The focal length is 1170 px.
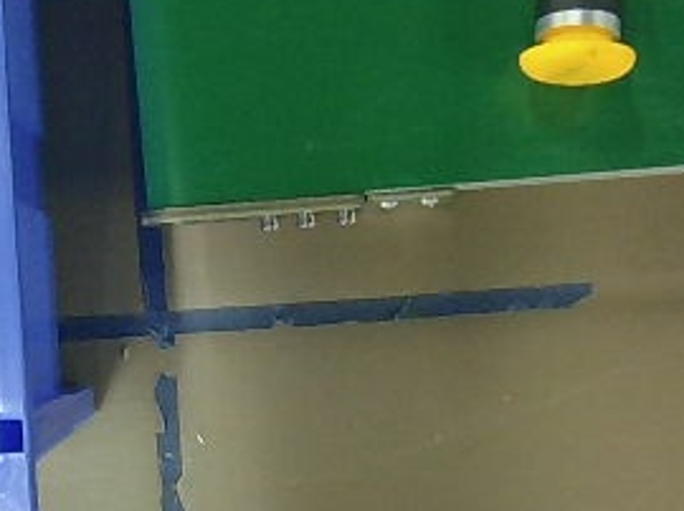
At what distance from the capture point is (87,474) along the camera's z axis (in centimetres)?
48.6

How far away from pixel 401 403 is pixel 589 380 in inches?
3.18

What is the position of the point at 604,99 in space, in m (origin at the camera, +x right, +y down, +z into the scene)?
(0.095, -0.056, 0.438)

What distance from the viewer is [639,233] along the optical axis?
507 millimetres

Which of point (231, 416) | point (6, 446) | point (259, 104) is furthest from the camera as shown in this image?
point (231, 416)

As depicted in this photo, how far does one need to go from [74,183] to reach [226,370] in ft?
0.331

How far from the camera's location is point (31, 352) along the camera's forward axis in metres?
0.422

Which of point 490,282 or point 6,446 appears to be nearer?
point 6,446

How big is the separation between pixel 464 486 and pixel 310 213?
0.478 ft

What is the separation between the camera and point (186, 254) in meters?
0.493

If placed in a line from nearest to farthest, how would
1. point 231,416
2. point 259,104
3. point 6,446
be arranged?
point 6,446 → point 259,104 → point 231,416

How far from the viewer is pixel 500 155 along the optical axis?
1.423 feet

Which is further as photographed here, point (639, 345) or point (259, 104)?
point (639, 345)

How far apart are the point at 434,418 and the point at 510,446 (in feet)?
0.114

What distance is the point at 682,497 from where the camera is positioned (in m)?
0.504

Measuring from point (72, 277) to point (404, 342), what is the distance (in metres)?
0.143

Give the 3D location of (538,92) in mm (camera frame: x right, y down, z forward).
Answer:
(71, -59, 436)

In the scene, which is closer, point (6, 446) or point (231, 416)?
point (6, 446)

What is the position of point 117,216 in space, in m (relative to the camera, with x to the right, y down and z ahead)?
(-0.094, -0.016, 0.491)

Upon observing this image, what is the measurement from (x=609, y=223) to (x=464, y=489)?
129mm

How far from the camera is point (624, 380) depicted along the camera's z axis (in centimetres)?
50.4

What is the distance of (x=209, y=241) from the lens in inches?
19.44

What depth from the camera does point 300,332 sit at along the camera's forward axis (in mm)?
495
